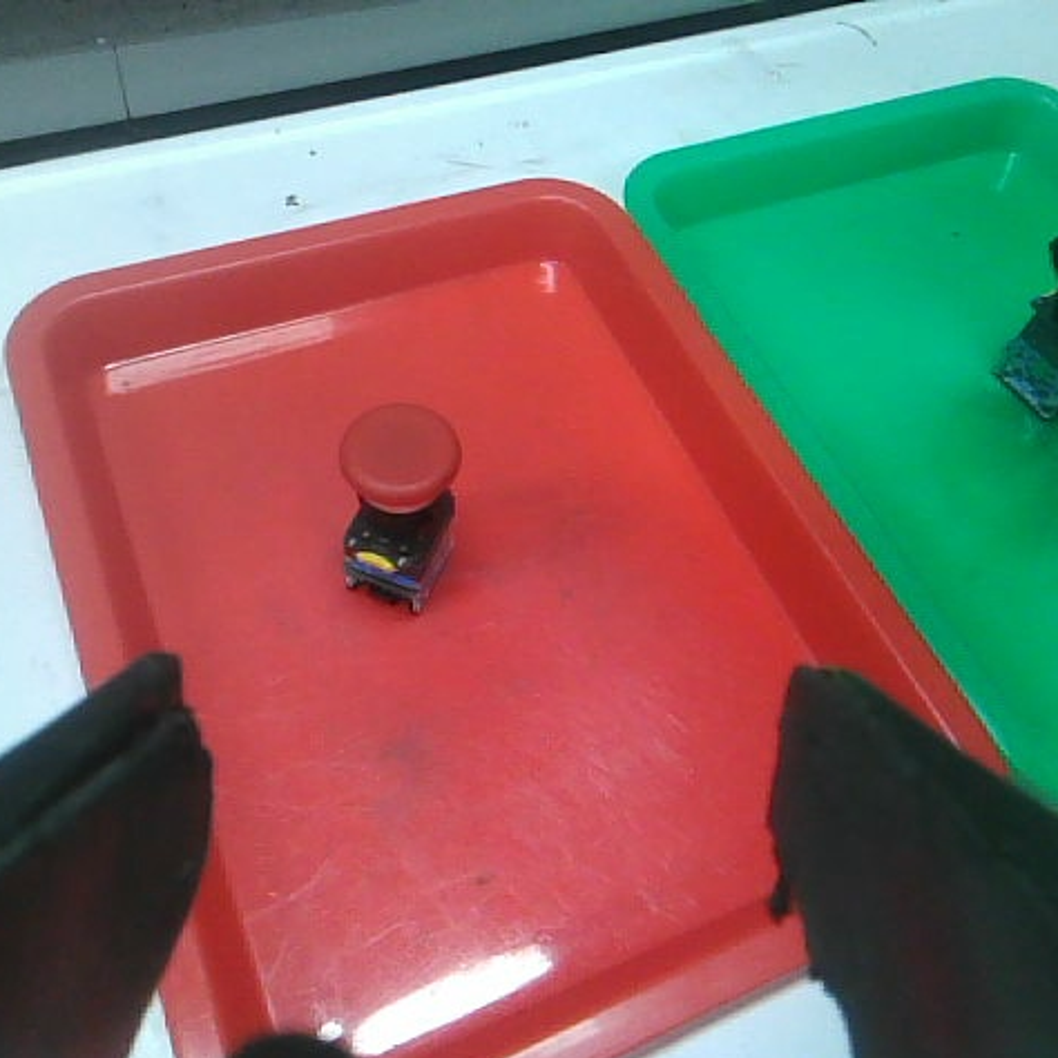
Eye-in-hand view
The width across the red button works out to 3.7 cm.
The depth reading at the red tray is 34.6 cm.
